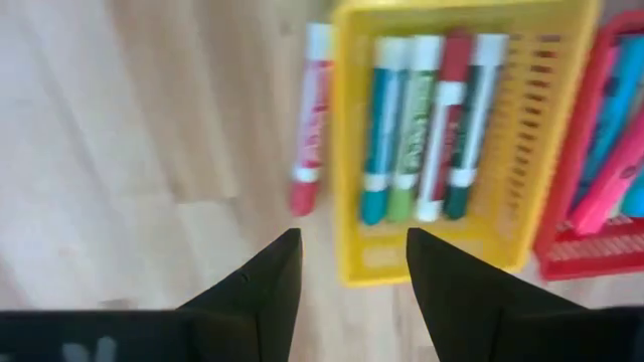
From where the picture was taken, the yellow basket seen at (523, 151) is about 18.2 cm away.
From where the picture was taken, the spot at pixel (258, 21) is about 17.9 cm away.
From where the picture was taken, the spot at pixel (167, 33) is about 17.9 cm away.
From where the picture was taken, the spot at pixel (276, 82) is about 19.4 cm away.
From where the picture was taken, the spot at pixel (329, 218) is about 23.7 cm away.
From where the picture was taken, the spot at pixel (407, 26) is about 17.4 cm away.
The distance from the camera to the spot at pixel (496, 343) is 6.0 cm.
